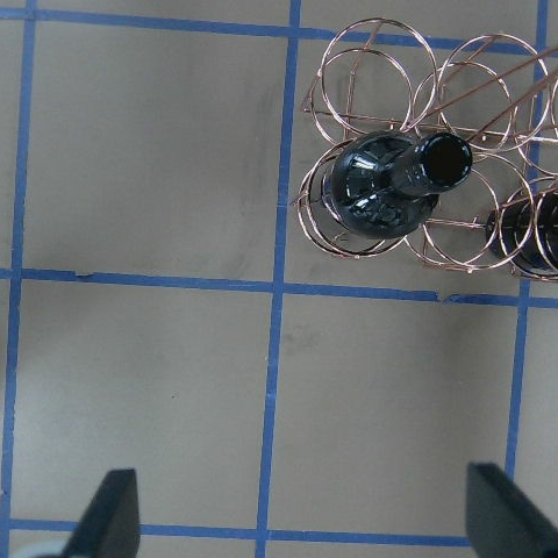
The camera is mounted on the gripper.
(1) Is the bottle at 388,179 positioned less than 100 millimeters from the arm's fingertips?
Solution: No.
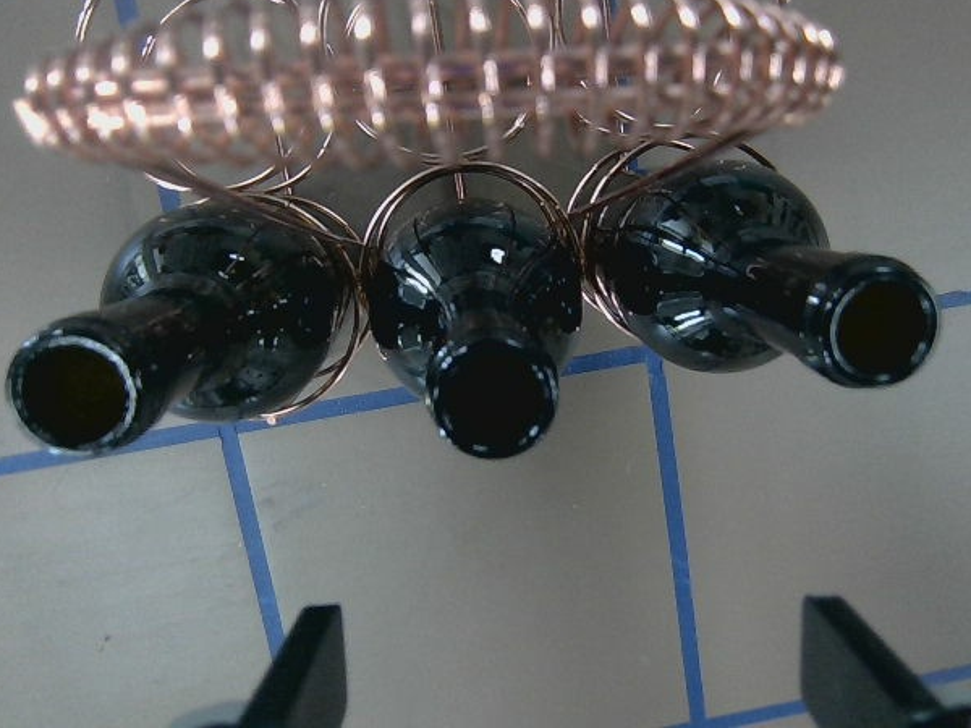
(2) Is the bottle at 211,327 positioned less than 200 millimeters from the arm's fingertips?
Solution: Yes.
